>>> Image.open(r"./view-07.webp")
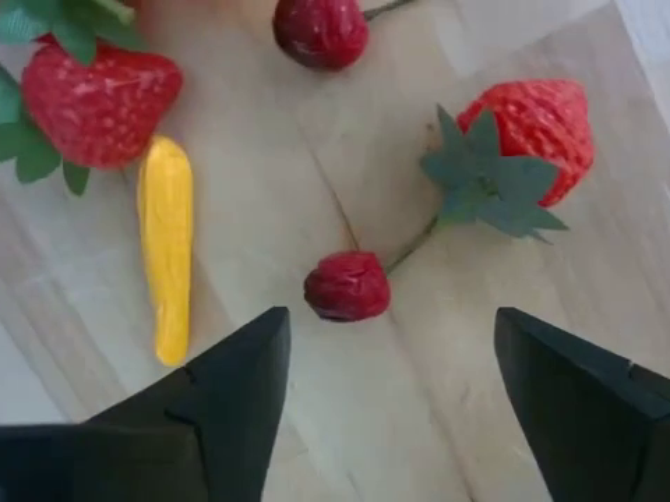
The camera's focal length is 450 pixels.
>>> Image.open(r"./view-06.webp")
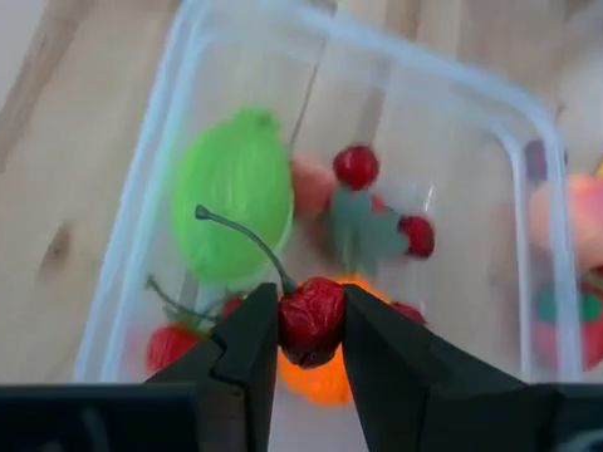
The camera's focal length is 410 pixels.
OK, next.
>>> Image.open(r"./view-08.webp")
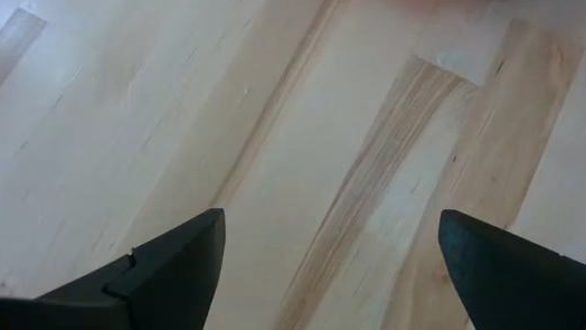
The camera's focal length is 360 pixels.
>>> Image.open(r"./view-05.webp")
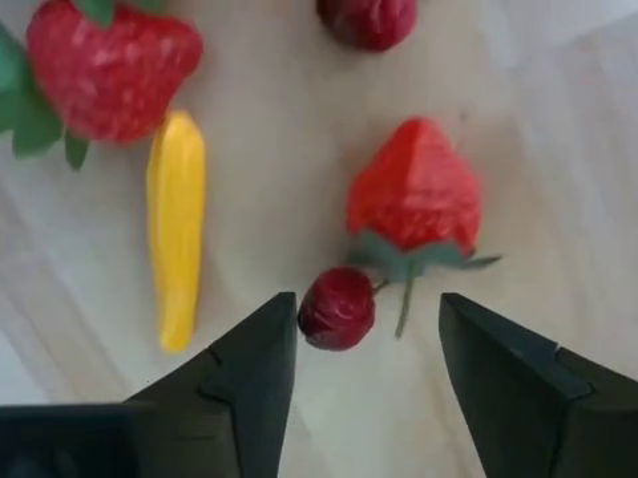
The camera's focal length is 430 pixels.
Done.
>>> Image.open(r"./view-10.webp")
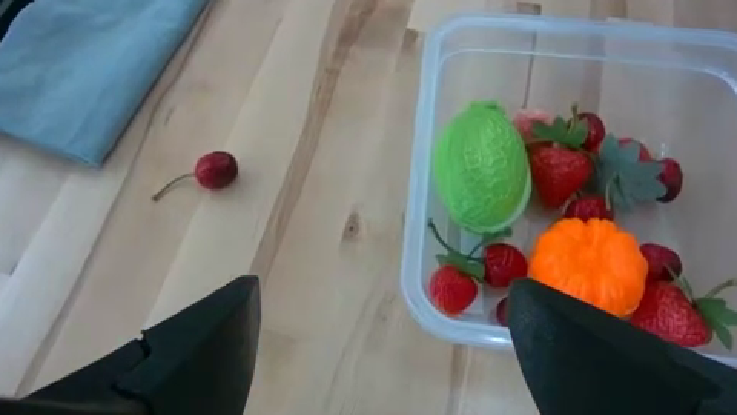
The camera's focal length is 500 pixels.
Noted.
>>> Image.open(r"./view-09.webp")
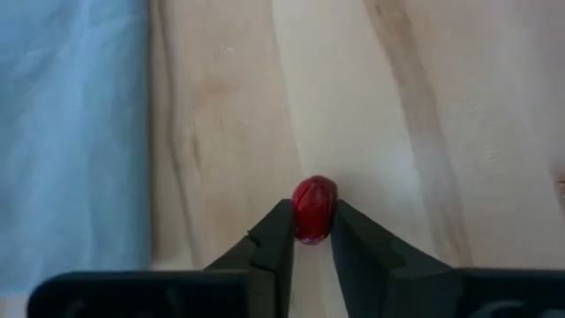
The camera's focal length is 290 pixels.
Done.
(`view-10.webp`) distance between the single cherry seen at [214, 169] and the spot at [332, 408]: 14.6cm
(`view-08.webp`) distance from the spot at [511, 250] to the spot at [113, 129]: 19.7cm
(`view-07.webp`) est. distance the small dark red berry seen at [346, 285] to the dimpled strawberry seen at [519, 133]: 5.4cm
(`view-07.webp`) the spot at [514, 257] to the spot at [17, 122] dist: 13.1cm
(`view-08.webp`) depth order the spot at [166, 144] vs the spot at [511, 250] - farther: the spot at [166, 144]
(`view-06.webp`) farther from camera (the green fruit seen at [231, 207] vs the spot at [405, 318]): the green fruit seen at [231, 207]
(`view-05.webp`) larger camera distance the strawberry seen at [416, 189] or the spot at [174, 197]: the spot at [174, 197]
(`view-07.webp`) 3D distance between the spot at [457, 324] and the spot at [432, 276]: 1.6cm
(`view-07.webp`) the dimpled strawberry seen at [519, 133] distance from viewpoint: 9.3cm
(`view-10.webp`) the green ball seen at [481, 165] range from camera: 24.6cm
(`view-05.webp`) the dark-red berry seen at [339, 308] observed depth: 9.7cm
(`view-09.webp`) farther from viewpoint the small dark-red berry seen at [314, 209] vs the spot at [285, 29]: the spot at [285, 29]
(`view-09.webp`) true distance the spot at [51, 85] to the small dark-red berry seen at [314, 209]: 14.3cm
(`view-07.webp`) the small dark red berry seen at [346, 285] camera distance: 11.6cm
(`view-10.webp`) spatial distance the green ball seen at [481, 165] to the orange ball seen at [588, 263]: 6.7cm
